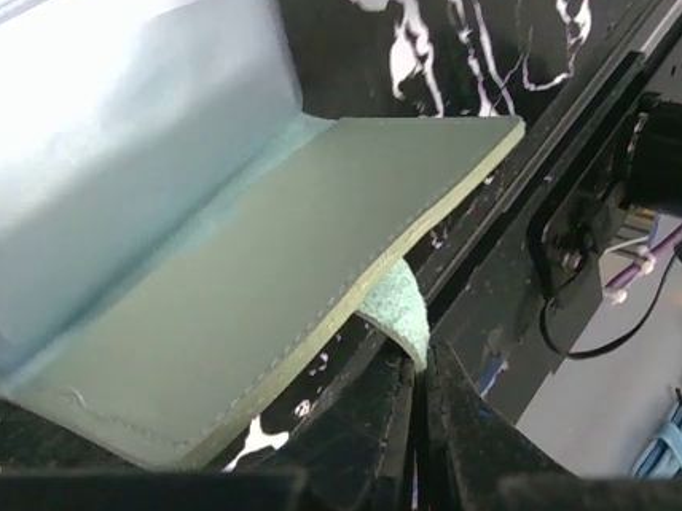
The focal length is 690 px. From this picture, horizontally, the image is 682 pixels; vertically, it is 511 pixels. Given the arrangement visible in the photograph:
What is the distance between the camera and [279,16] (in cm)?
19.4

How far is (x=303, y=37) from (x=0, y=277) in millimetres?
102

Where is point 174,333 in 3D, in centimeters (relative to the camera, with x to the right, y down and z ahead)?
(-3.2, 1.6, 14.2)

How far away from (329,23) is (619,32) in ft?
0.663

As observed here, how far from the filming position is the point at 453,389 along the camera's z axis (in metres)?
0.105

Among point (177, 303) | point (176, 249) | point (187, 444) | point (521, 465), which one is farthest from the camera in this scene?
point (176, 249)

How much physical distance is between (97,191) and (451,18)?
0.141 metres

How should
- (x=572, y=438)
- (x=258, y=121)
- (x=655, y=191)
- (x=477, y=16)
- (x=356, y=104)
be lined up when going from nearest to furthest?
(x=258, y=121), (x=356, y=104), (x=477, y=16), (x=655, y=191), (x=572, y=438)

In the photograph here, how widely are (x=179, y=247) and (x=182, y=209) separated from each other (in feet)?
0.050

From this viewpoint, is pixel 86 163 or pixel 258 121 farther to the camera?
pixel 258 121

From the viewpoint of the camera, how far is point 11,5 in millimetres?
148

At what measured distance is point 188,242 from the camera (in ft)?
0.581

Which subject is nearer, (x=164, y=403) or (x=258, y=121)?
(x=164, y=403)

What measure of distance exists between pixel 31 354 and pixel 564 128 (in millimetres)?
257

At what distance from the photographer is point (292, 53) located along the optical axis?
20.1cm

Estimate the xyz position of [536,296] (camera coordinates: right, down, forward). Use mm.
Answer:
(105, 22, 361)

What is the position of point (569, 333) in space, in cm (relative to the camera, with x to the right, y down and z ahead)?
(13.8, 4.7, 40.2)

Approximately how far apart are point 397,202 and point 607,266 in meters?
0.310

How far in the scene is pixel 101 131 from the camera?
16.8 cm

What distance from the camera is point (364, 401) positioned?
0.332 feet

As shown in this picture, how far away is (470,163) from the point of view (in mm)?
142

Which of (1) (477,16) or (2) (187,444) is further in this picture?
(1) (477,16)

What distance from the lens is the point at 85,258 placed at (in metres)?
0.174
